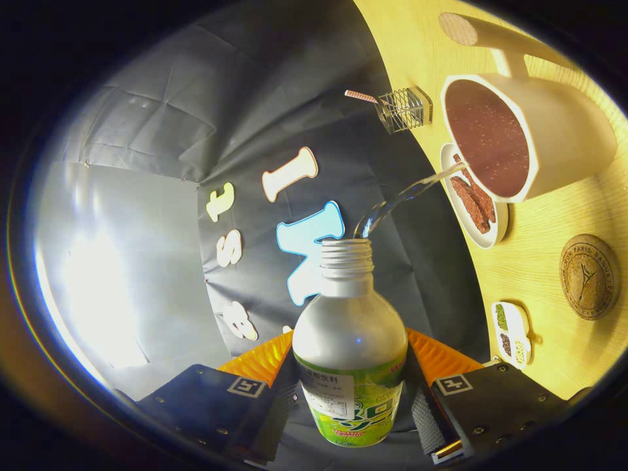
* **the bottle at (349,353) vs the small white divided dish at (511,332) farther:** the small white divided dish
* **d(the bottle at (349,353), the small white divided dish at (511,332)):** 302 millimeters
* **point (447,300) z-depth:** 489 millimeters
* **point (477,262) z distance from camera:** 327 millimeters
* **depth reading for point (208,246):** 1199 millimeters
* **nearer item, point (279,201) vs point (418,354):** point (418,354)
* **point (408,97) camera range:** 312 millimeters
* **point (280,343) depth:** 112 millimeters
